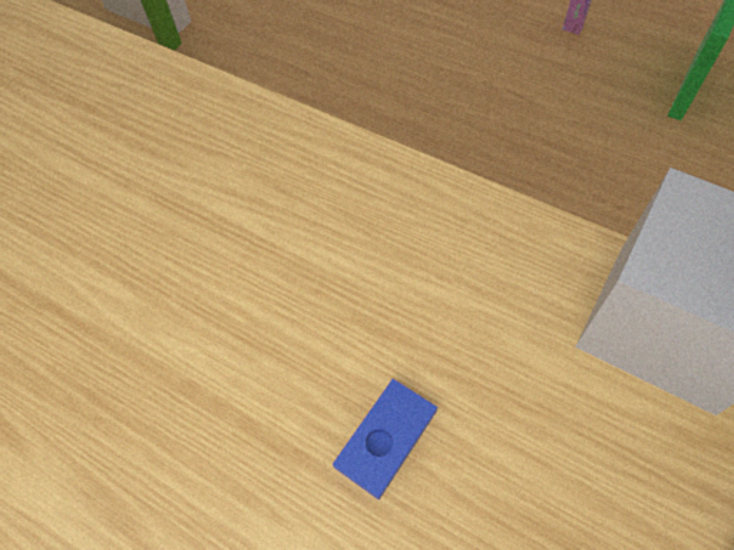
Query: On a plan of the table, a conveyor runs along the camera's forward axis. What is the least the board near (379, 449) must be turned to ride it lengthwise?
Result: 39 degrees.
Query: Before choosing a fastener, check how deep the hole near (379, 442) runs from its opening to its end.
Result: 8 mm.
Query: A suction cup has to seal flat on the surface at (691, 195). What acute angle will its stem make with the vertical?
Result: 0 degrees.
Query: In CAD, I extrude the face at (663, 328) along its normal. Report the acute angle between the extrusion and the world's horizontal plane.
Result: 0 degrees.
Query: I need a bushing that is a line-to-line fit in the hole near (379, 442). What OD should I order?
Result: 16 mm.
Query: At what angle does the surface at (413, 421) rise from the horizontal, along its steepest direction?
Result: 0 degrees.
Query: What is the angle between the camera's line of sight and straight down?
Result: 30 degrees.
